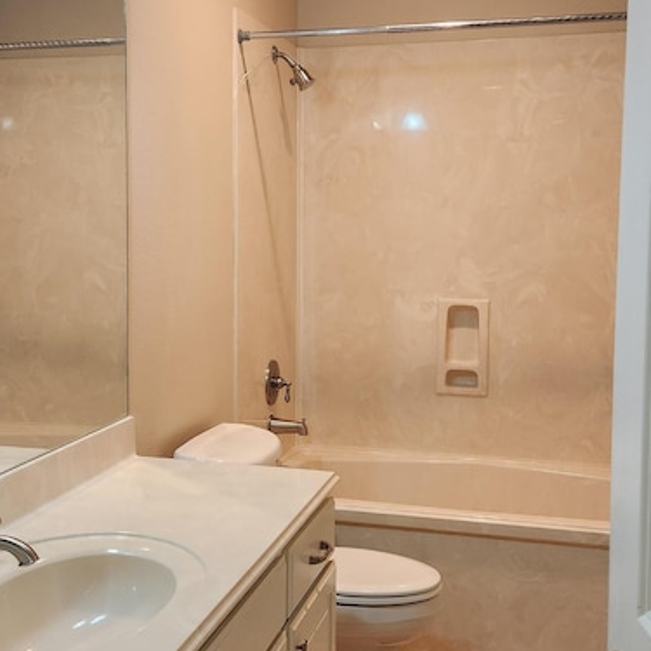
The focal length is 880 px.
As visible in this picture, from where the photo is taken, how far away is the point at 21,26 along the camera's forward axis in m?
1.68

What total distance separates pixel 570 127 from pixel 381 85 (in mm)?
748

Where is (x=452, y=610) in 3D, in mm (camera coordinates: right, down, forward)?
(415, 937, 2935)

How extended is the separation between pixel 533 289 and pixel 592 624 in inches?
49.5

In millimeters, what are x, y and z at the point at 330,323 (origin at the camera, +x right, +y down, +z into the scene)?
(20, -7, 3653)

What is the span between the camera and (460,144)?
349 centimetres

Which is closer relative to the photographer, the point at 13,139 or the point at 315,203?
the point at 13,139

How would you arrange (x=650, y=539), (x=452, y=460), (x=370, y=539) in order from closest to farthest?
(x=650, y=539), (x=370, y=539), (x=452, y=460)

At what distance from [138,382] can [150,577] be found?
767 mm

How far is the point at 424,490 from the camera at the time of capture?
11.6ft

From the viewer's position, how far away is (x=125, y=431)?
206 centimetres

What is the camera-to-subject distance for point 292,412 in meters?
3.57

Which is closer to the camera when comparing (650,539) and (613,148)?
(650,539)

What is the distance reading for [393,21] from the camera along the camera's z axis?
344 centimetres

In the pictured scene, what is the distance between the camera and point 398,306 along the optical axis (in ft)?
11.8

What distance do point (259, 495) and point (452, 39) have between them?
7.49ft

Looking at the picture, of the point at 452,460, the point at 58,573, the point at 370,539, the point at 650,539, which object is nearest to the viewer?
the point at 650,539

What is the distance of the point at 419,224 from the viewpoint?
3.55 metres

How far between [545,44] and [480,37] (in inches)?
9.8

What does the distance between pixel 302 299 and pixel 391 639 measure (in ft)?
5.26

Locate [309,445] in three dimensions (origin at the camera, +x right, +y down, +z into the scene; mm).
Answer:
(-67, 497, 3675)

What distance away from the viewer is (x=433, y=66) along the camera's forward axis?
11.4 feet

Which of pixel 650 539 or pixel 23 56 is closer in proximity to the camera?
pixel 650 539
